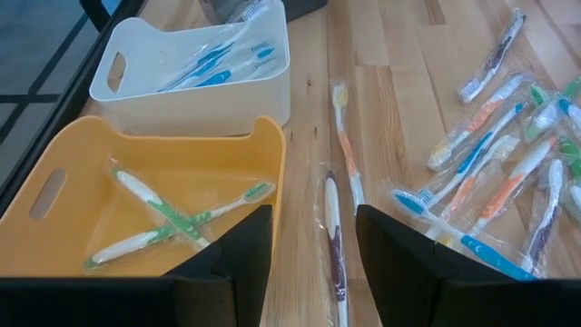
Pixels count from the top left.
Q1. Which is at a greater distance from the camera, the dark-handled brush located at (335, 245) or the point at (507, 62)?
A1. The point at (507, 62)

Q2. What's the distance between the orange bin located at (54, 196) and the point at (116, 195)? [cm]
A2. 5.3 centimetres

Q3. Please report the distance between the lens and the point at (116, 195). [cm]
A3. 29.3 centimetres

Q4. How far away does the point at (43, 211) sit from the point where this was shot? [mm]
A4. 240 millimetres

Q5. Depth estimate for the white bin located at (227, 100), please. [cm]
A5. 27.5 centimetres

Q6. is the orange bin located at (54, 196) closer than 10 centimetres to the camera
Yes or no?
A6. No

